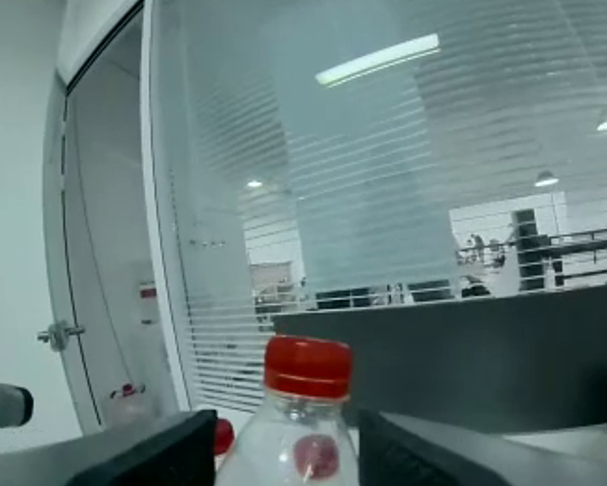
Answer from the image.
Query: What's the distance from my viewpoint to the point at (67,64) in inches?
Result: approx. 46.8 inches
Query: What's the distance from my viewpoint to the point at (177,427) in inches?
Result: approx. 2.7 inches
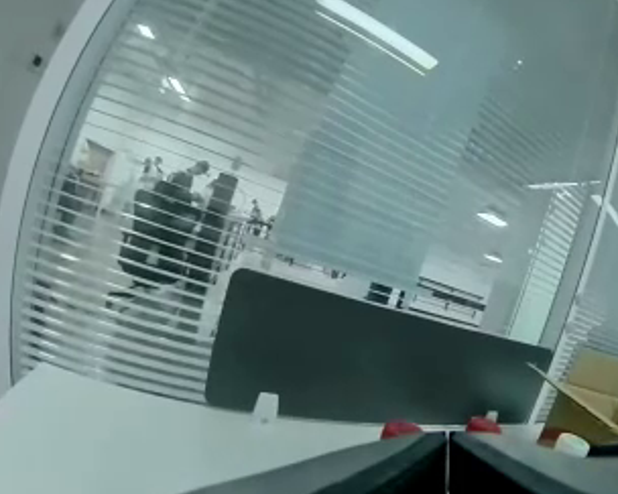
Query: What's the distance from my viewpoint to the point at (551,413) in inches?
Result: approx. 16.9 inches
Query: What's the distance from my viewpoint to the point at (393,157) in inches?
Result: approx. 23.2 inches
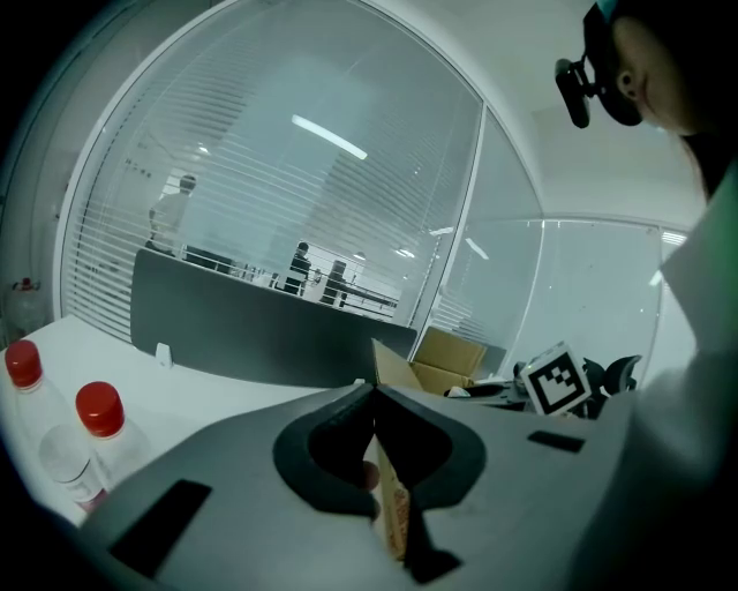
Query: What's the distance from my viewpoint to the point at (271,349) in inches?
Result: approx. 14.8 inches
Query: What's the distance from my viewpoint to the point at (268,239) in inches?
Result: approx. 15.5 inches
